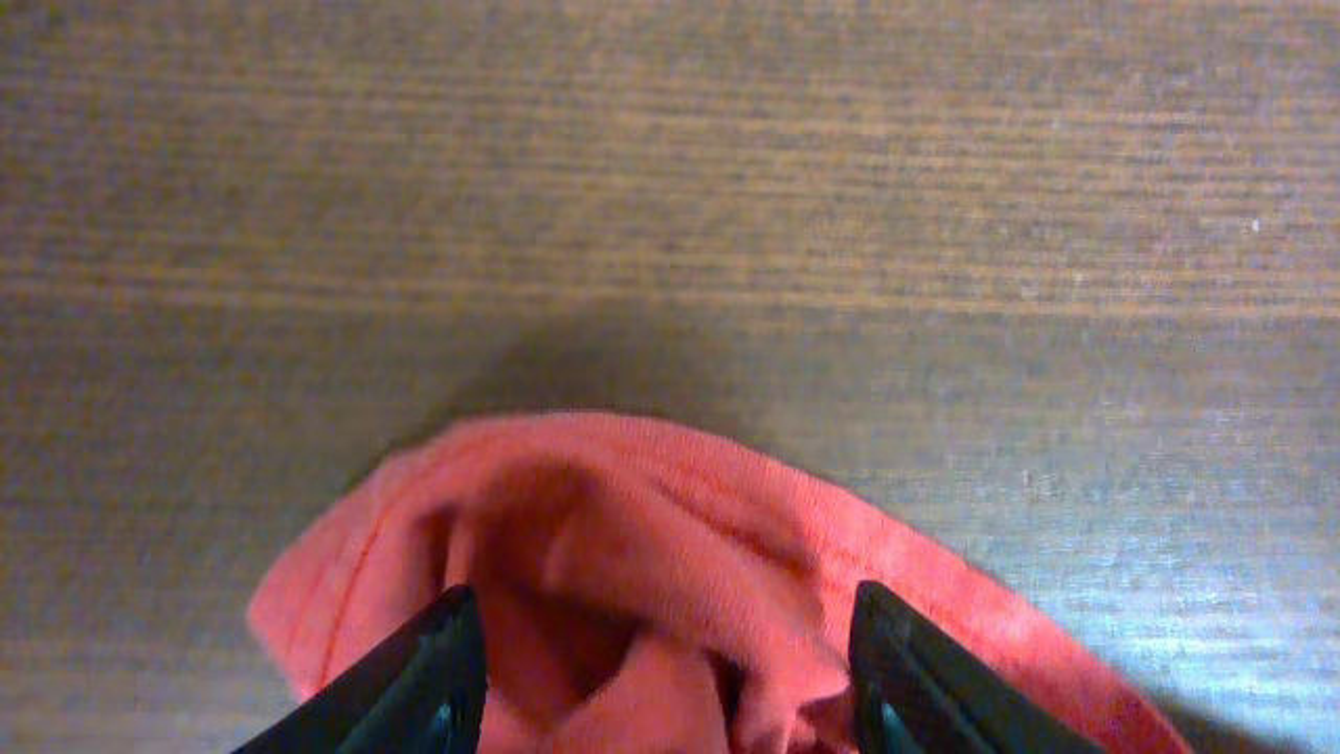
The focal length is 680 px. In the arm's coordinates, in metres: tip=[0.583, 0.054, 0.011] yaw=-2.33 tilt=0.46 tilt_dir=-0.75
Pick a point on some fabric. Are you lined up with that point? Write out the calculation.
Fabric: at (662, 558)
Going straight down, the gripper lands at: (666, 604)
Error right in the picture ≈ -0.001 m
Error up in the picture ≈ 0.006 m
Picture right, in the arm's axes = (cos(yaw), sin(yaw)) = (cos(-2.33), sin(-2.33)) = (-0.688, -0.725)
Picture up, in the arm's axes = (-sin(yaw), cos(yaw)) = (0.725, -0.688)
Move = error right × picture right + error up × picture up = -0.001 × (-0.688, -0.725) + 0.006 × (0.725, -0.688) = (0.005, -0.003) m
Target = tip + move = (0.583, 0.054) + (0.005, -0.003) = (0.588, 0.051) m
Length of the move = √(0.005² + (-0.003)²) = 0.006 m
Lined up (within 0.02 m)? 0.006 < 0.02, so yes
